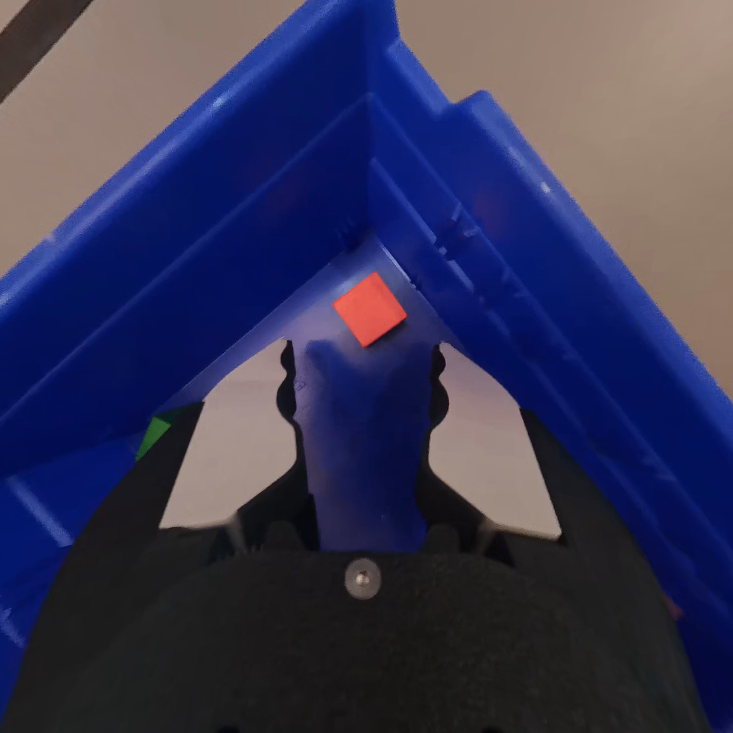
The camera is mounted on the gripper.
| lens-to-red cube seen at (369, 309) distance | 0.140 meters. |
| depth to point (391, 527) | 0.175 meters. |
| closest to lens, point (488, 340) or point (328, 575) | Point (328, 575). |
| point (186, 31) distance to camera | 0.160 meters. |
| depth difference (point (643, 78) farther than point (166, 228)) | 0.073 meters. |
| point (350, 510) distance from lens | 0.175 meters. |
